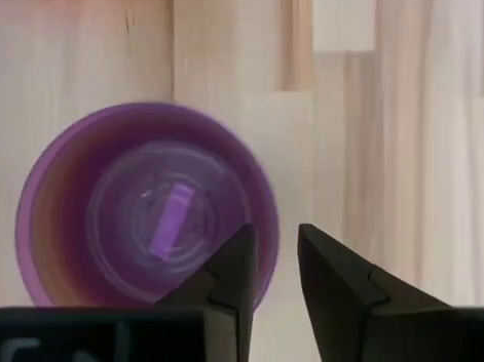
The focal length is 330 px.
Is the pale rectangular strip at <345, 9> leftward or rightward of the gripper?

Right

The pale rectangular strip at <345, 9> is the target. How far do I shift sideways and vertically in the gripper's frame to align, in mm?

Right by 53 millimetres; up by 84 millimetres

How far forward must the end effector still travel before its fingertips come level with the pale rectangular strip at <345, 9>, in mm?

About 154 millimetres

